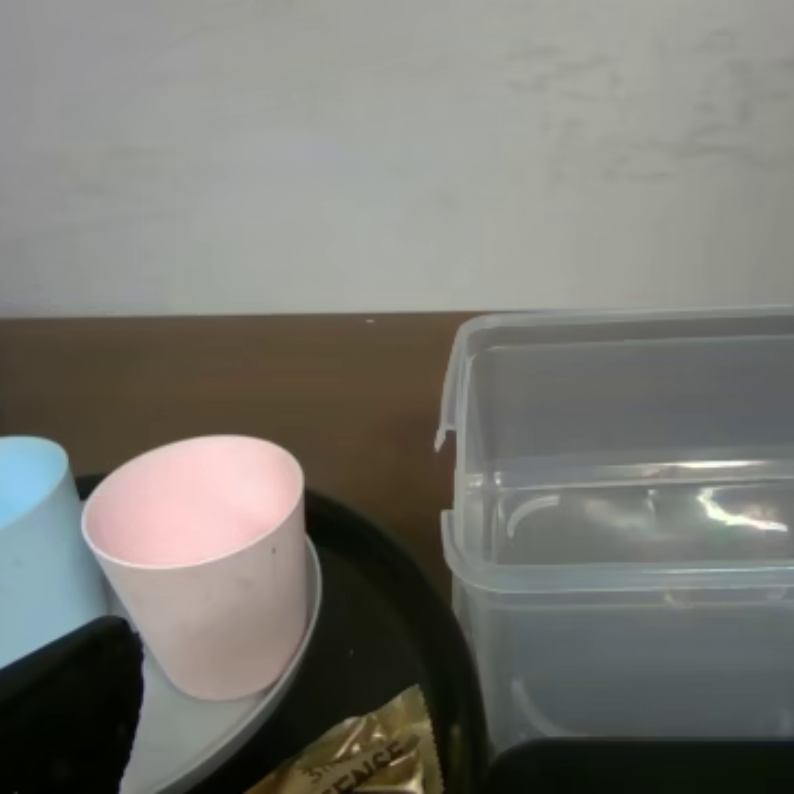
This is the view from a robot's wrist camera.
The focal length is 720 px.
(1) If a marble started at the plate located at [190, 735] and rolled straight toward the left edge of the photo, would it cross the photo's centre line? Format: JSON
Solution: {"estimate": "no"}
(2) To remove the pink cup from the shot by discarding one half, left or right, which half goes? Format: JSON
Solution: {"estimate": "left"}
(3) Which side edge of the image, left or right, would the pink cup reach first if pushed sideways along the shortest route out? Format: JSON
Solution: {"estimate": "left"}
